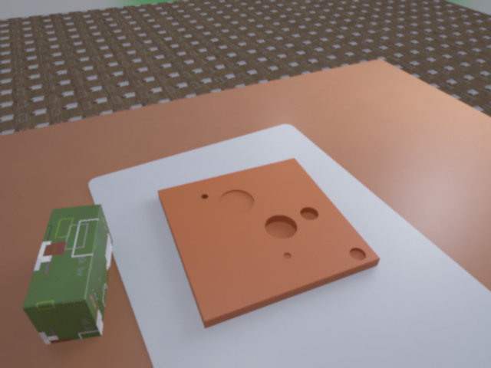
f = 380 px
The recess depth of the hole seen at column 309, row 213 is 1 cm.
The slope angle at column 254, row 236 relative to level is 0 degrees.
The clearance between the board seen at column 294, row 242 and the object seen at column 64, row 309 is 7 cm.
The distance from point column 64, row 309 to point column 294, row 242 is 24 cm.
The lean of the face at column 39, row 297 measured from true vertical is 90 degrees.
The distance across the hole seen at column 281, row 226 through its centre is 4 cm.
